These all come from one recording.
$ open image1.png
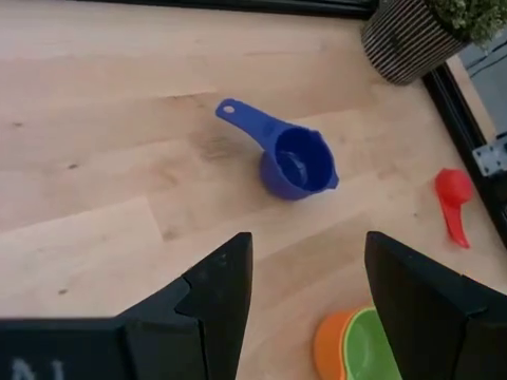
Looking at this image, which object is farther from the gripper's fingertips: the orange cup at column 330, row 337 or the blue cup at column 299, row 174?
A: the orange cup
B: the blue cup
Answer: B
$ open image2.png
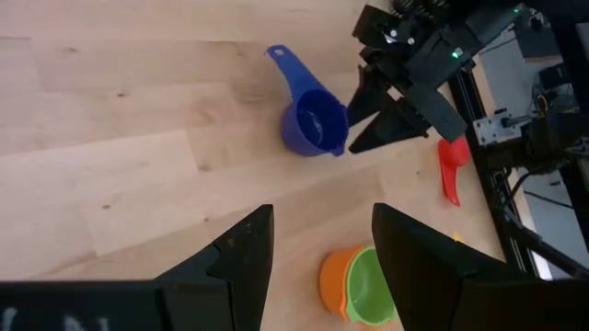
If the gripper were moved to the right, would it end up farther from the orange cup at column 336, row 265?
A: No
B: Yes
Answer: A
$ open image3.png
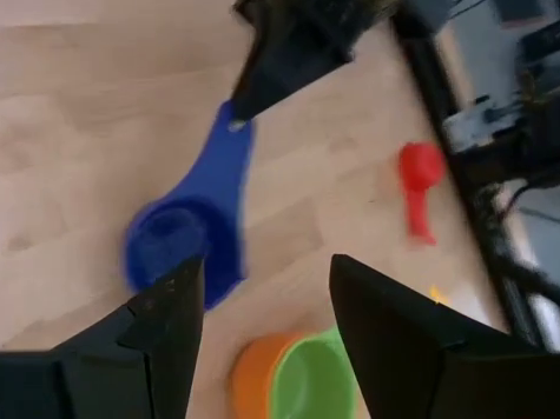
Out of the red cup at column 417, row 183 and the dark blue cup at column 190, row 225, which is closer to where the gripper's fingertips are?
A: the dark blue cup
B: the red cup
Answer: A
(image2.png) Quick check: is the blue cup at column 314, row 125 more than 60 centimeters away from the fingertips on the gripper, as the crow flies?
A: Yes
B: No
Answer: B
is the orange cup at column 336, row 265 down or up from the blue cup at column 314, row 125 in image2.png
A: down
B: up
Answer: A
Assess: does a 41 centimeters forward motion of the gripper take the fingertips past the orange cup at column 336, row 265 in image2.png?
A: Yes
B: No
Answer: A
